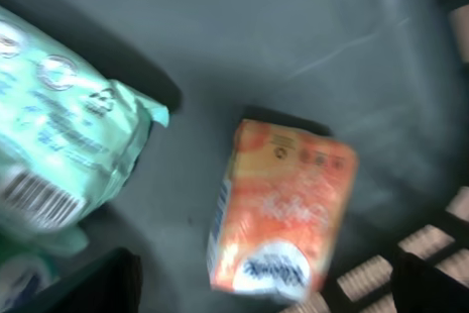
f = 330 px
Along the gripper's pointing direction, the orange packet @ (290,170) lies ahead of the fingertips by five centimetres.
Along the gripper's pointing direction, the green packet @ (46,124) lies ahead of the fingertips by four centimetres.
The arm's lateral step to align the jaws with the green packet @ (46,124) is eight centimetres to the left.
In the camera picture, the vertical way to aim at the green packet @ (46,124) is up.
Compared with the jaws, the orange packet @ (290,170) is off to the right.
